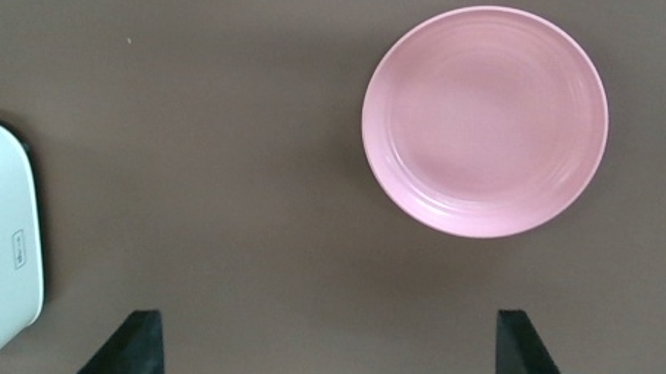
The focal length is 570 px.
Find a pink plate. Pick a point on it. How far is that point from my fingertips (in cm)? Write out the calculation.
Where the fingertips would meet: at (331, 322), depth ~ 16.4 cm
Pink plate: at (487, 110), depth ~ 48.3 cm
Forward = object depth - fingertip depth = 48.3 - 16.4 = 31.9 cm
Right of the fingertips ~ 11.3 cm
Down from the fingertips ~ -6.1 cm
Total distance = sqrt(forward**2 + right**2 + down**2) = sqrt(31.9**2 + 11.3**2 + (-6.1)**2) = 34.4 cm
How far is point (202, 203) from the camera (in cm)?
54.2
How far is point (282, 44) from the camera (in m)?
0.489
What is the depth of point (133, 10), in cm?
49.7
